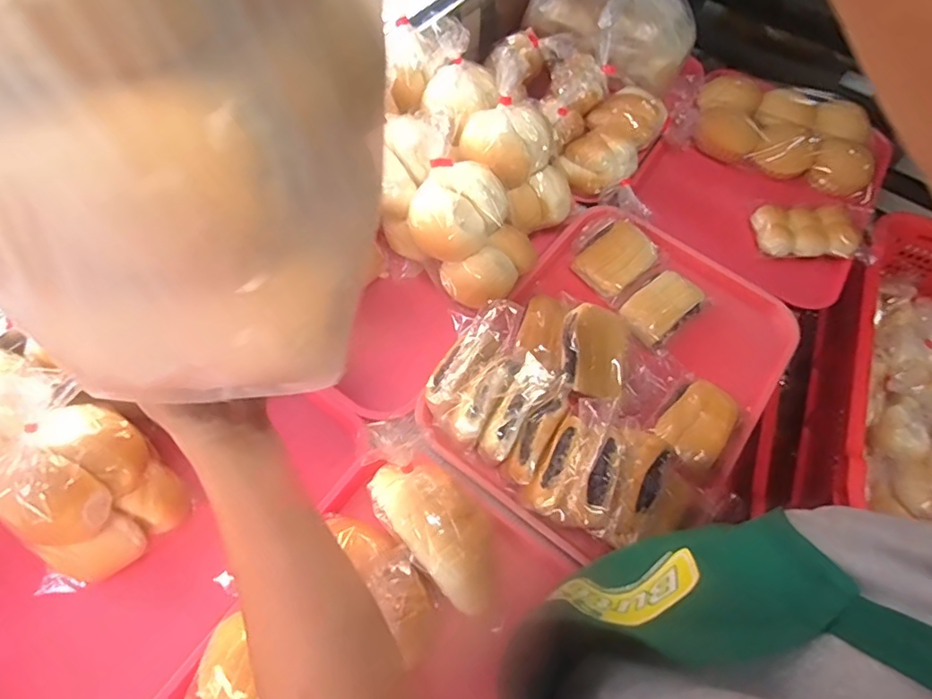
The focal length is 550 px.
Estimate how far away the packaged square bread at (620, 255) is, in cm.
70.8
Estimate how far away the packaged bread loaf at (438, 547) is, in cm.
50.0
